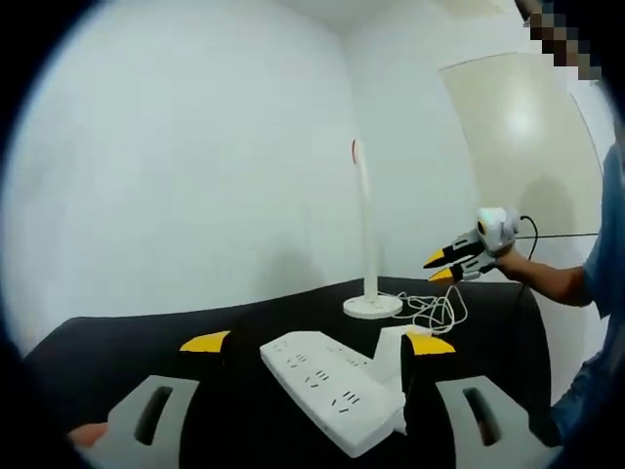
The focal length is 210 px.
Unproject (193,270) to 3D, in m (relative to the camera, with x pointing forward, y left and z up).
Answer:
(0.484, 0.329, -0.081)

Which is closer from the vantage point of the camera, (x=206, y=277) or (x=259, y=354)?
(x=259, y=354)

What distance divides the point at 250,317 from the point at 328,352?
0.284m

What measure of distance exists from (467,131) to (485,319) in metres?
0.663

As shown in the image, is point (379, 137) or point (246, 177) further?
point (379, 137)

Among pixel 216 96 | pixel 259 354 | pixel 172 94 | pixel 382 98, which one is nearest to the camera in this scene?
pixel 259 354

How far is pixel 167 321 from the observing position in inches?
14.45

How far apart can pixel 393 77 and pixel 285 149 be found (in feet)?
2.216

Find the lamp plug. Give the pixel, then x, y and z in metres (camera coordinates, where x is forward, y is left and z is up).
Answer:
[393,360], at (0.158, -0.071, -0.110)

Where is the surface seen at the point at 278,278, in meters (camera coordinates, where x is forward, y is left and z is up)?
(0.651, 0.120, -0.125)

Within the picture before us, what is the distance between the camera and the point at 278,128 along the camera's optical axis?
0.666 meters

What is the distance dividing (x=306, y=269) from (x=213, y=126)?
0.573m

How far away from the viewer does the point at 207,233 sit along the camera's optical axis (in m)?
0.514

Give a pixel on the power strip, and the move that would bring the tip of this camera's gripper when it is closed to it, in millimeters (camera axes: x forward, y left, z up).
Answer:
[335, 391], offset (30, -20, -90)

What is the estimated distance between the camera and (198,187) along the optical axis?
497 mm

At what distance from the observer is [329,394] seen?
152 mm

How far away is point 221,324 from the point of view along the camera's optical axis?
0.390 metres

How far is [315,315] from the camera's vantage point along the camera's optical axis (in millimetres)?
459

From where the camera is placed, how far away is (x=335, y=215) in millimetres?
815

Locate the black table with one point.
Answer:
(146, 342)

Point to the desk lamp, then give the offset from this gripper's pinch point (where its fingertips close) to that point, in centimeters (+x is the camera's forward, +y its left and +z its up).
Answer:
(370,249), offset (36.9, -13.5, 2.7)
